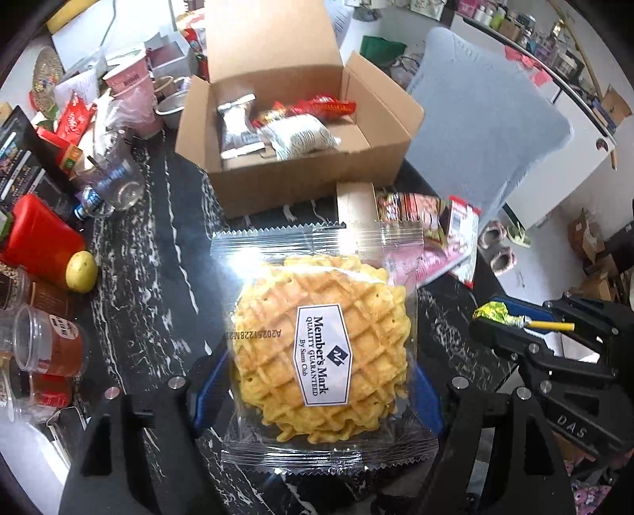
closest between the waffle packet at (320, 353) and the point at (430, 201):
the waffle packet at (320, 353)
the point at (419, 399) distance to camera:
7.9cm
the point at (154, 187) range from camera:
30.9cm
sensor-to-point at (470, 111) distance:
41.8cm
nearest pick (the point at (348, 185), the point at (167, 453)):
the point at (167, 453)
